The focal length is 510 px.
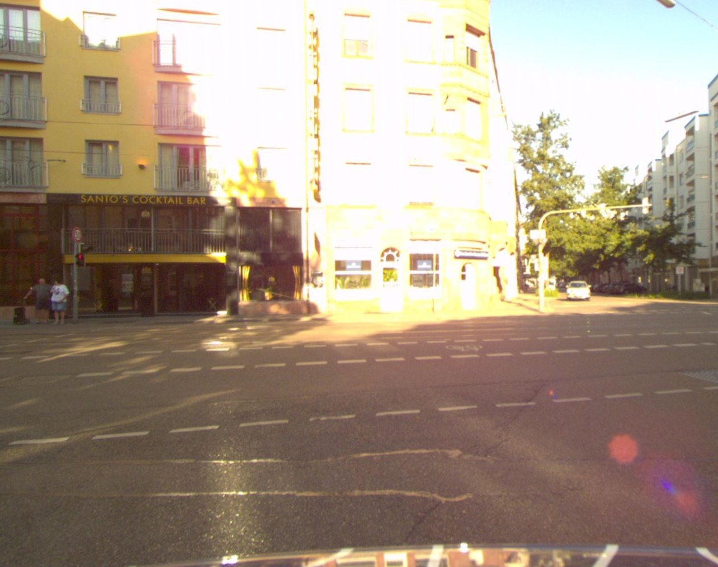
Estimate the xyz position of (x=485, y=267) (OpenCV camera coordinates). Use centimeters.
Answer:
(687, -86, 2659)

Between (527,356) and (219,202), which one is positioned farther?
(219,202)

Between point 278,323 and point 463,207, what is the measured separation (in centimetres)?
1059

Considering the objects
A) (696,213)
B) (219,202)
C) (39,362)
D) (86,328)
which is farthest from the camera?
(696,213)

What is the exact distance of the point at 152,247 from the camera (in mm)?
24191

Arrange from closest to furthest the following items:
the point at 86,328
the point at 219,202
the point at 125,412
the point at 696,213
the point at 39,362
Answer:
the point at 125,412
the point at 39,362
the point at 86,328
the point at 219,202
the point at 696,213

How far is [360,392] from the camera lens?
752cm

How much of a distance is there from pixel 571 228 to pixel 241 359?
5050 cm

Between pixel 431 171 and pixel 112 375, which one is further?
pixel 431 171

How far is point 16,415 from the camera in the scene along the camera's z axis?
7.32m

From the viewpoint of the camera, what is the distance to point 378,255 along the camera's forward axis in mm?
24805

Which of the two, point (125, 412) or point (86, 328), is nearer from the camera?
point (125, 412)

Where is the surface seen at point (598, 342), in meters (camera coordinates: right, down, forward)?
(5.83, 1.42, 11.63)

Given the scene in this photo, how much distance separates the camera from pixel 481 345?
38.7ft

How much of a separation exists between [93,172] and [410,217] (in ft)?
45.1

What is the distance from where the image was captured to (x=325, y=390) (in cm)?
779

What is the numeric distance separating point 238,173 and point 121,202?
4944 millimetres

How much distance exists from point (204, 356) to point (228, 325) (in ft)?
32.2

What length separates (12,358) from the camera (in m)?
12.5

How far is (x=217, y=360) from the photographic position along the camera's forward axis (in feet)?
35.7

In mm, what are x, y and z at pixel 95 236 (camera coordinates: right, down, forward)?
(-11012, -2041, 24333)

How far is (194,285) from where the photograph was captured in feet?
103

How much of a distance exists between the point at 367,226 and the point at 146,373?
16109 mm
